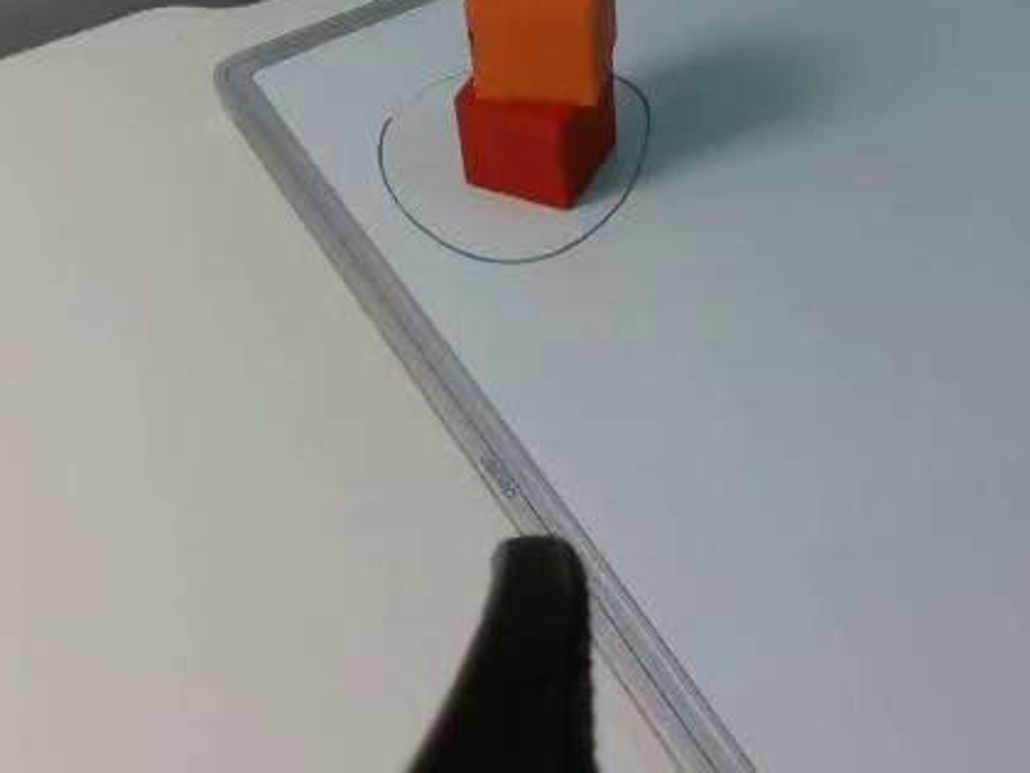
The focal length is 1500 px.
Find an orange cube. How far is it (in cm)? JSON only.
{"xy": [540, 13], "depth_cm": 57.2}
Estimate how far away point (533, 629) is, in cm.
9.6
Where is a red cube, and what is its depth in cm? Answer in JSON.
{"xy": [533, 148], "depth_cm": 61.2}
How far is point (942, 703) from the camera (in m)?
0.453
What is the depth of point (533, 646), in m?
0.093
